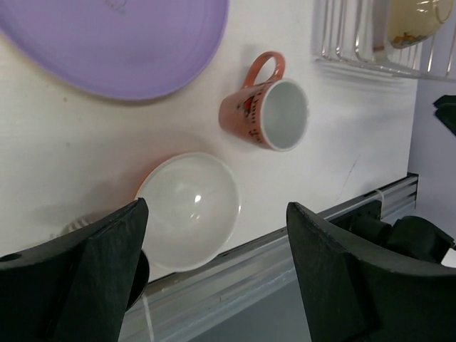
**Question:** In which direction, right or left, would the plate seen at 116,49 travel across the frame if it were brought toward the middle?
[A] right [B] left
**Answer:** [A]

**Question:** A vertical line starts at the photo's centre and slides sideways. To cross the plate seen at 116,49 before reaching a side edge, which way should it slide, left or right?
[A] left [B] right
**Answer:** [A]

